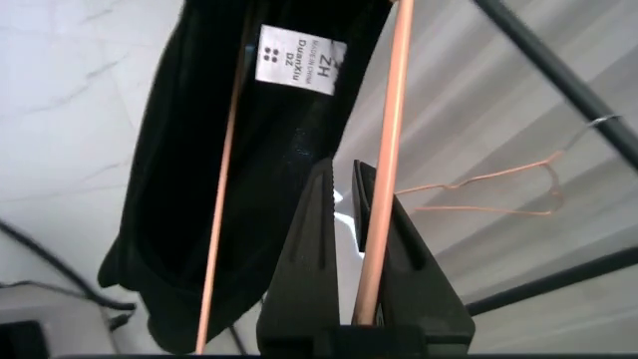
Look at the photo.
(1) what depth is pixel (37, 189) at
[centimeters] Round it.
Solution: 101 cm
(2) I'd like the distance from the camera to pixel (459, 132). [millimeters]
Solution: 1094 mm
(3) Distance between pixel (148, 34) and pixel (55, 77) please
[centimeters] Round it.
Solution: 53 cm
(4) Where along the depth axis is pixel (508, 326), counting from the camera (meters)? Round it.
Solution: 1.07 m
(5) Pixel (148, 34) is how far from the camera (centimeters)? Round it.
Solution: 162 cm
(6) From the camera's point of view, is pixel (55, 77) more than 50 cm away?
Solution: Yes
